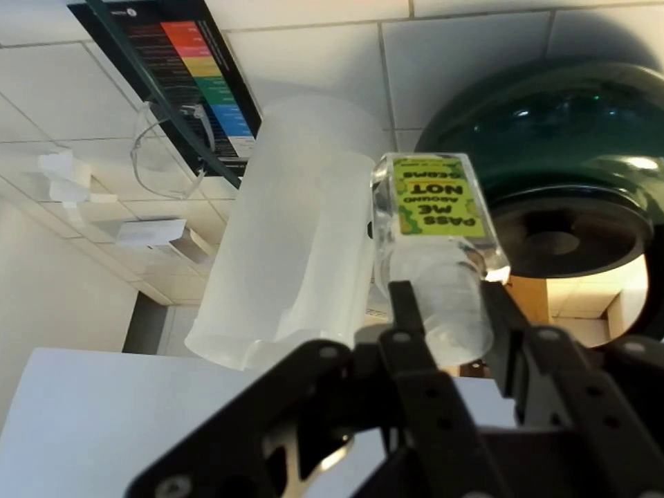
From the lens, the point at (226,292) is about 32.7 cm away.
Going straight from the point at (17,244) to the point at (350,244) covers 51.7 cm.
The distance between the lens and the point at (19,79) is 44.0 cm.
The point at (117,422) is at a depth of 54.1 cm.
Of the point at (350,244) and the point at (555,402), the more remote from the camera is the point at (350,244).
